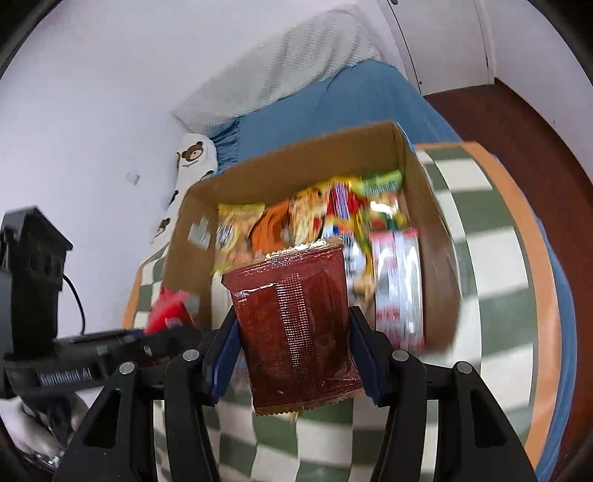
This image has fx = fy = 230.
Give an estimate of the distance between pixel x=142, y=76 and the dark red-brown packet at x=297, y=319. In cm, please. No need to be exact. Answer: 181 centimetres
Give an estimate of the distance between pixel x=347, y=66 and pixel x=303, y=280. In cm, please. No need to be exact. Answer: 162 centimetres
Give an estimate of the distance between pixel x=447, y=240 and pixel x=423, y=200. In cm, please. No need to be exact. Answer: 7 centimetres
